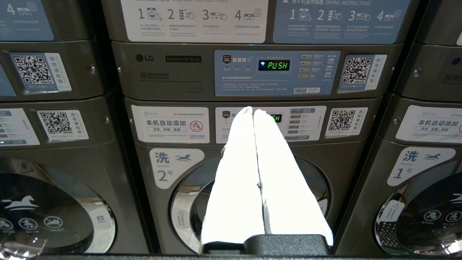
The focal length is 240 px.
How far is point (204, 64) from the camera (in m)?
0.519
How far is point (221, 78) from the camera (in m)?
0.536
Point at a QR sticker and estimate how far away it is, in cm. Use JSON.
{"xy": [356, 69], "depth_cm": 55.5}
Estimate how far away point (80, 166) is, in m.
0.663
